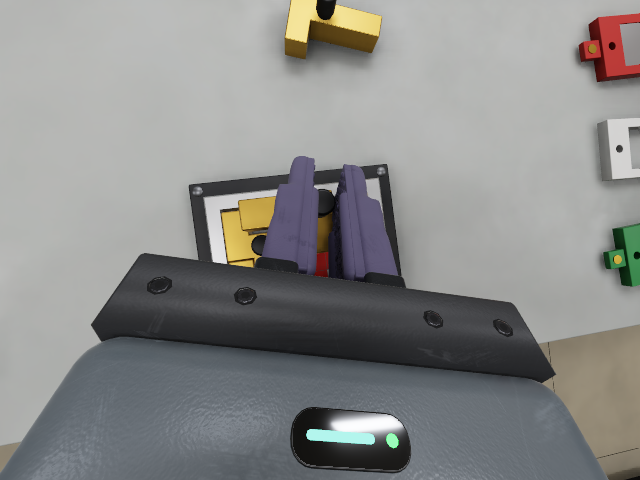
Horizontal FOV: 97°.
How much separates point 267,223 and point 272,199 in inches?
0.54

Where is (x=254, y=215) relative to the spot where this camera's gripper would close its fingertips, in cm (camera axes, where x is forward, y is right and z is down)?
(0.8, -3.9, 1.6)

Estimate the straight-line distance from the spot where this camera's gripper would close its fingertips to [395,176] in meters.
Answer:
0.114

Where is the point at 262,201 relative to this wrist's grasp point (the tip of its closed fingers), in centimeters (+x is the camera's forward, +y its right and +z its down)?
(0.8, -3.4, 0.8)

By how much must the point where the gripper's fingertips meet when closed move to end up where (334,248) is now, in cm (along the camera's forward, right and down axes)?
(-2.3, 0.4, 3.3)

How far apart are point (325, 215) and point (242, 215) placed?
47 mm

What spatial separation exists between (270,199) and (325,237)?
0.123 ft

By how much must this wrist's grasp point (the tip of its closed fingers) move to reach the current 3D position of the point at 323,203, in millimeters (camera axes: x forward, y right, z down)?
(-6, 0, 11)

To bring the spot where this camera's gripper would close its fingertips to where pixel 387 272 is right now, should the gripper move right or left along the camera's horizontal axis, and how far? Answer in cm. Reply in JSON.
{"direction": "right", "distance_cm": 1.9}

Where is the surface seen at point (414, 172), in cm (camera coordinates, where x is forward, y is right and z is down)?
(24.5, 8.1, -5.8)

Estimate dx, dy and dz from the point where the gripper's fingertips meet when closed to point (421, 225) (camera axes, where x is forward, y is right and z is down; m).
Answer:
(0.095, 0.085, 0.017)

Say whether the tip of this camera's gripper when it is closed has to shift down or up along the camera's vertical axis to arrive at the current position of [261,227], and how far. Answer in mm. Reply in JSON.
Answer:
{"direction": "down", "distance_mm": 22}

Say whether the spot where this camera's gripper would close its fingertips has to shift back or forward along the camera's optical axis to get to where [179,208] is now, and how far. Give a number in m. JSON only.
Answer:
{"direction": "forward", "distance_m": 0.073}

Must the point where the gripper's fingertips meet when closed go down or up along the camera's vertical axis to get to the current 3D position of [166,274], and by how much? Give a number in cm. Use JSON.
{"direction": "down", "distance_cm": 3.7}

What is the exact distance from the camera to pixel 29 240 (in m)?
0.211

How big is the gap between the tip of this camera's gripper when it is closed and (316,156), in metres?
0.094

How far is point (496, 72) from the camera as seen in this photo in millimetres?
254

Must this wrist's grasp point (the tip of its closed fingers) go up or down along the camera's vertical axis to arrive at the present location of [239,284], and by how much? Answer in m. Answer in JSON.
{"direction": "down", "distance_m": 0.039}

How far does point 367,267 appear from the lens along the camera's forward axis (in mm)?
89

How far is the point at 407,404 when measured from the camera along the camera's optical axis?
50 mm
